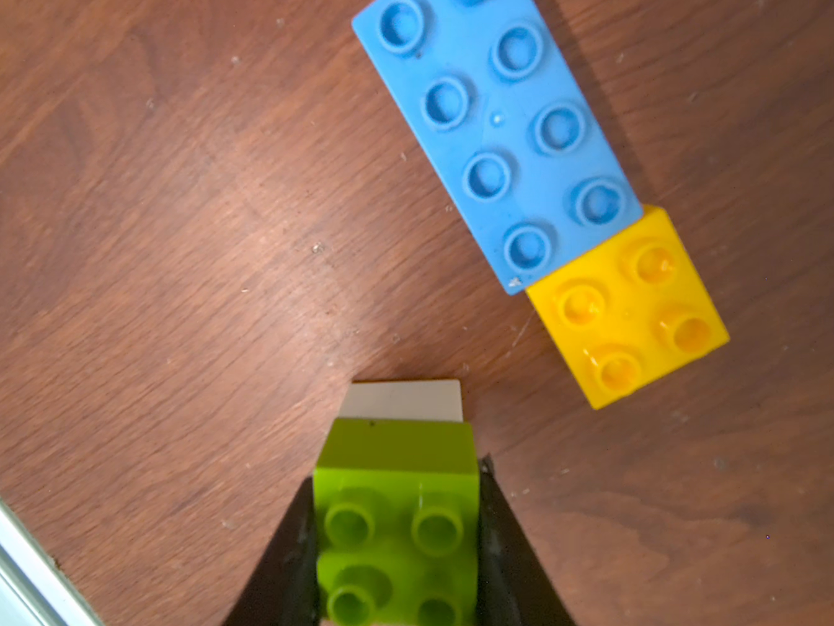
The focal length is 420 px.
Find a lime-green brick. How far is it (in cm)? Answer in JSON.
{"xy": [395, 471], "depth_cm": 7.9}
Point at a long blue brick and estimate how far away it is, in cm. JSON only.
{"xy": [452, 34], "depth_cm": 7.9}
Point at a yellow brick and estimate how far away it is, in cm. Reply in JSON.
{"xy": [627, 311], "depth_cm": 8.6}
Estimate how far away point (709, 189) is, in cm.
9.8
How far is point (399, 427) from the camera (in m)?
0.09
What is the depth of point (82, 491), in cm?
13.6
